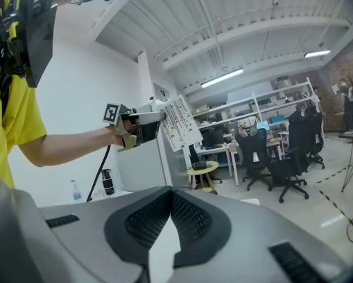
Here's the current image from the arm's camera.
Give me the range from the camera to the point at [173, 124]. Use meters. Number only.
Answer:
0.29
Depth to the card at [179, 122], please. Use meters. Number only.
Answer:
0.28
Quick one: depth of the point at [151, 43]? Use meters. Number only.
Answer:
1.41
